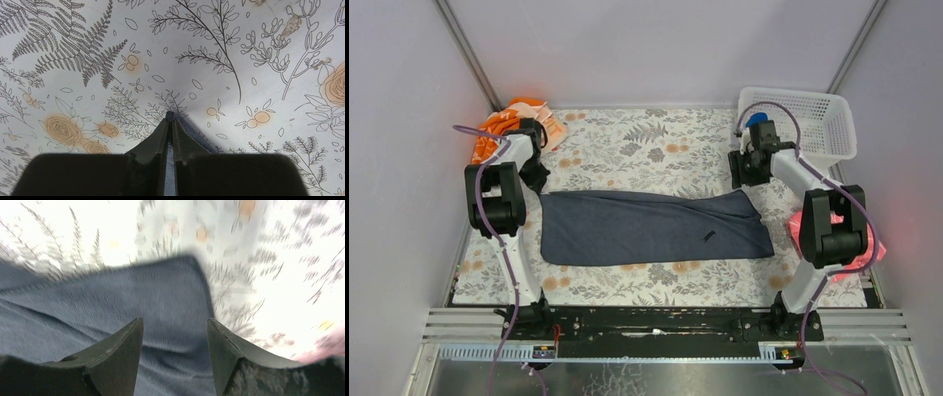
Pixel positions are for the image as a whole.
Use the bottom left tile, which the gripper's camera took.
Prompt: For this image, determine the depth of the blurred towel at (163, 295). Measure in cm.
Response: 19.5 centimetres

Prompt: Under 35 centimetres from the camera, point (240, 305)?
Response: yes

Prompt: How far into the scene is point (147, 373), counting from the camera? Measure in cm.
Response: 22.3 centimetres

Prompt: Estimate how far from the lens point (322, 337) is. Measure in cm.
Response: 20.1 centimetres

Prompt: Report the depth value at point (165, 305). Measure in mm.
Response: 200 millimetres

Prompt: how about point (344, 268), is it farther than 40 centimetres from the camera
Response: no

